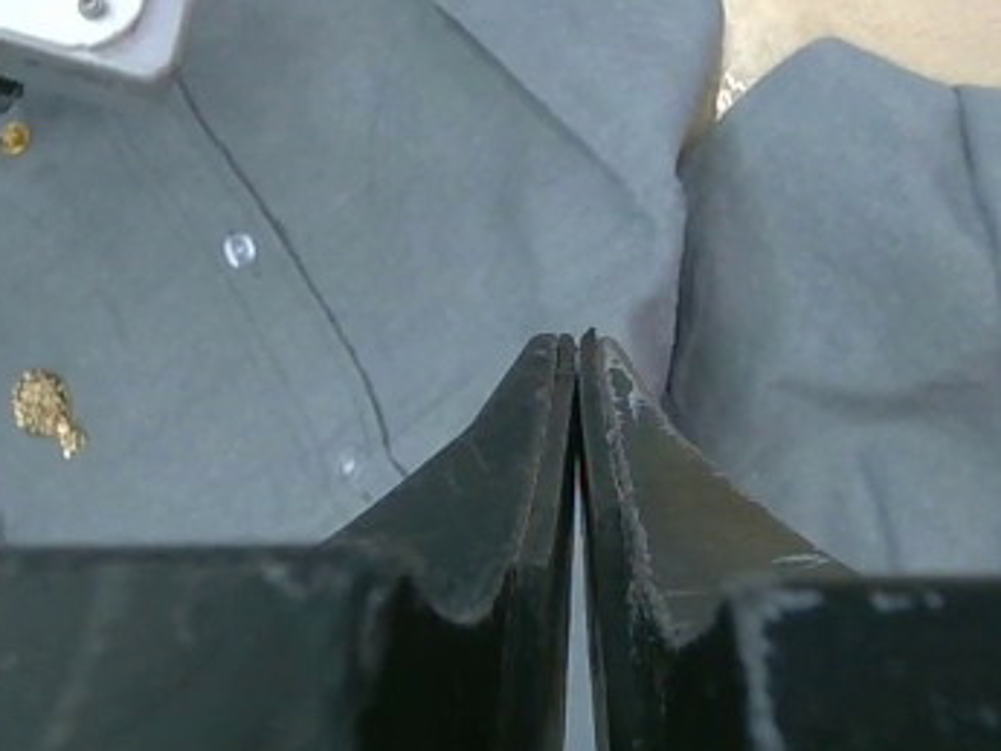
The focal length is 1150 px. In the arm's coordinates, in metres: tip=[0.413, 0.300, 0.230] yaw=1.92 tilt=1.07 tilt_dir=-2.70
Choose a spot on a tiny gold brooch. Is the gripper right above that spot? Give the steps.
Tiny gold brooch: pixel (44, 401)
Spot straight below the gripper: (690, 406)
Gap right in the image ≈ -0.224 m
Gap up in the image ≈ 0.001 m
Image right, in the arm's axes = (cos(yaw), sin(yaw)) = (cos(1.92), sin(1.92)) = (-0.342, 0.940)
Image up, in the arm's axes = (-sin(yaw), cos(yaw)) = (-0.940, -0.342)
Move = gap right · image right + gap up · image up = -0.224 · (-0.342, 0.940) + 0.001 · (-0.940, -0.342) = (0.076, -0.211) m
Goal = tip + move = (0.413, 0.300) + (0.076, -0.211) = (0.489, 0.089) m
Length of the move = √(0.076² + (-0.211)²) = 0.224 m
Lined up (within 0.02 m)? 0.224 ≥ 0.02, so no
